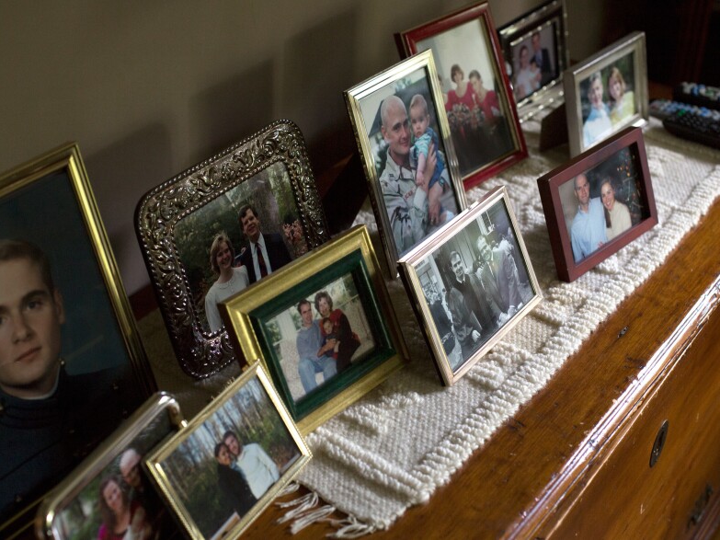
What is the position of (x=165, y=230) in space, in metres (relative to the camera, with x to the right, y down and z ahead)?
(-0.17, -0.03, 0.73)

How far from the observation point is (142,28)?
81cm

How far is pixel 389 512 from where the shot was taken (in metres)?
0.66

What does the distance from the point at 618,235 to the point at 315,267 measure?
0.41 metres

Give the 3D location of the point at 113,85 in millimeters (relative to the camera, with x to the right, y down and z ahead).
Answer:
(-238, -178, 800)

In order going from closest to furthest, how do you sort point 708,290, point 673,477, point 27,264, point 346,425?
1. point 27,264
2. point 346,425
3. point 708,290
4. point 673,477

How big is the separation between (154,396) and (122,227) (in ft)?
1.05

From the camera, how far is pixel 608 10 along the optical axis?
5.00 ft

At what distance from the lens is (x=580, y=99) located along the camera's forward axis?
3.59 feet

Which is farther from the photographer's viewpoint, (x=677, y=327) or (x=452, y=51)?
(x=452, y=51)

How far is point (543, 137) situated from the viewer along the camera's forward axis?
1146 mm

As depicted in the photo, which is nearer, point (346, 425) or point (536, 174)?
point (346, 425)

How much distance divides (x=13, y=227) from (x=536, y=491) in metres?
0.46

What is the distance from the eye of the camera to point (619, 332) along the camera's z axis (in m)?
0.85

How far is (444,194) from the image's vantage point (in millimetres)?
968

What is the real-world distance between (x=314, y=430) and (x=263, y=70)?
0.43 m

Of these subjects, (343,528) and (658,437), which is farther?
(658,437)

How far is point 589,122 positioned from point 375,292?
50 centimetres

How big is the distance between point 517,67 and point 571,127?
14 centimetres

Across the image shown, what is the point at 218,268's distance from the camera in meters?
0.78

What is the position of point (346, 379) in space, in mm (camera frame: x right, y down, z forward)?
(-13, 102, 771)

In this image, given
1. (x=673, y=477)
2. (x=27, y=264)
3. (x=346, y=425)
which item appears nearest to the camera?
(x=27, y=264)

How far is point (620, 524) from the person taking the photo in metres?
0.92
